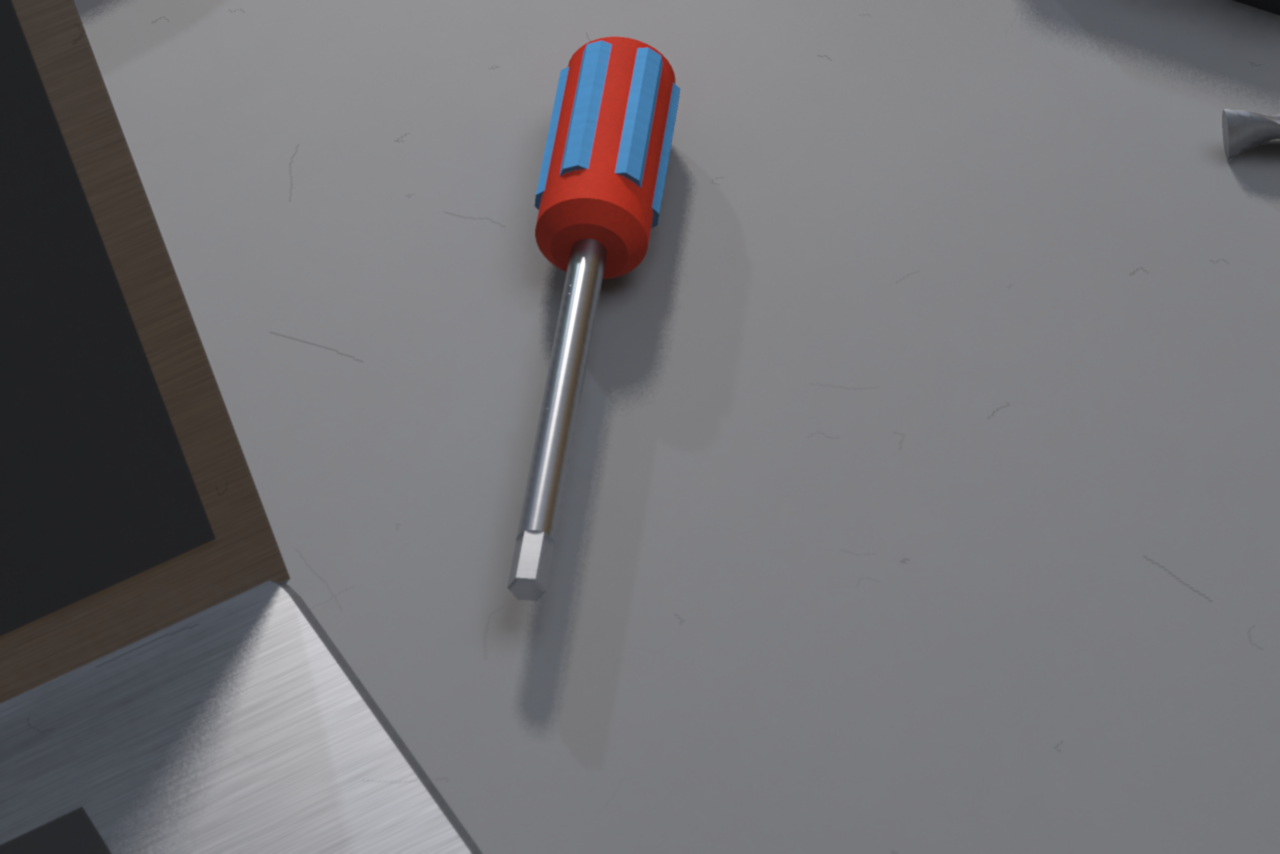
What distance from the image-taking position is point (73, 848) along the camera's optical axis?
0.59 meters

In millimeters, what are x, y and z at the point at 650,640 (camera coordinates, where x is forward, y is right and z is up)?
(629, 2, -34)

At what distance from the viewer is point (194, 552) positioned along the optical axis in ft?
2.03

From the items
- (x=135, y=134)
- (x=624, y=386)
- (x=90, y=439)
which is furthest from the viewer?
(x=135, y=134)

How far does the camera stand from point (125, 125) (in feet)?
2.34

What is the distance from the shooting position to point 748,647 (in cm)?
62.7

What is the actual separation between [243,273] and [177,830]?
0.13 meters

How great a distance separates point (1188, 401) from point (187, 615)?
16.8cm

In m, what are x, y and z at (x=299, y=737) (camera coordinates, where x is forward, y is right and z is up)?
(0.603, -0.051, -0.047)

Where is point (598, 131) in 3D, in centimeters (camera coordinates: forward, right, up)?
(68.0, -0.7, 5.0)

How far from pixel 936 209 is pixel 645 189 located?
0.173 feet

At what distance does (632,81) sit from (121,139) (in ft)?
0.38

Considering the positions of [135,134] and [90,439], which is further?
[135,134]

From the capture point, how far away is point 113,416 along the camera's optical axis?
0.61 m

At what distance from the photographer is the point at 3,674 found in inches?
23.99

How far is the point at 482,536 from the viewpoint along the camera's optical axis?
645 millimetres

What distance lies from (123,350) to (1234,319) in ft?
0.62

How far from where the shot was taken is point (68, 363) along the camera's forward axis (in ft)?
1.99

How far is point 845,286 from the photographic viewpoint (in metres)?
0.68

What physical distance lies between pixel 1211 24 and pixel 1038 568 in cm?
13.4

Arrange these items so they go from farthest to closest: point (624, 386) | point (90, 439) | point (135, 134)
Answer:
point (135, 134) > point (624, 386) > point (90, 439)

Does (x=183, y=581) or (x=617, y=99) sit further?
(x=617, y=99)
